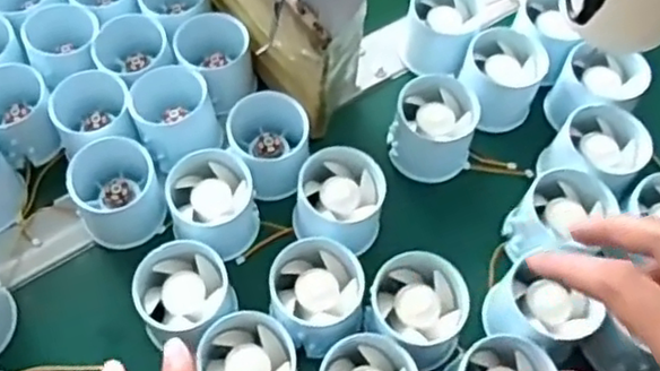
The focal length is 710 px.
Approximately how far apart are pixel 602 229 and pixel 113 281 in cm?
29.1

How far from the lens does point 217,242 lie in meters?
0.445

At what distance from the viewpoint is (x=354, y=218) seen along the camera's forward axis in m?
0.430

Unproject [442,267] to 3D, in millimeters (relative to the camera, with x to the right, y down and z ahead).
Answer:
(62, 45, 409)

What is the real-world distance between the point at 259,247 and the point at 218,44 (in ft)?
0.495

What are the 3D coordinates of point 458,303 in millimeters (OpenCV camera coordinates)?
(70, 64, 408)

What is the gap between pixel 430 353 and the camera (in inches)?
16.66

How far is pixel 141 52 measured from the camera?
0.506m

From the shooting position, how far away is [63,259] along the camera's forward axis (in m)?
0.455

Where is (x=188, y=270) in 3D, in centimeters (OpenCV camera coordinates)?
(-8.3, 4.9, 41.3)

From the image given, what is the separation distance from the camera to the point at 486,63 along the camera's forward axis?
49.3 cm

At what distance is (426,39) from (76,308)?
0.297 metres

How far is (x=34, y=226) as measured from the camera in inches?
18.08

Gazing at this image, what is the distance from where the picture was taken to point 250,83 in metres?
0.508

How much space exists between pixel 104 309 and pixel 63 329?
27 millimetres

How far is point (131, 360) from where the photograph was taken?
432 millimetres
